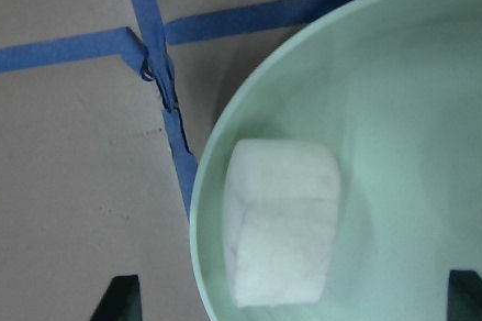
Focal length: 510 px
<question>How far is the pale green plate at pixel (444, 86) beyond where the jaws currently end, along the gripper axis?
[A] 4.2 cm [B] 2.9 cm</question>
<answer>[B]</answer>
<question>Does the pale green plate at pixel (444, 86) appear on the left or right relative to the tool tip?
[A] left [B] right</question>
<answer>[B]</answer>
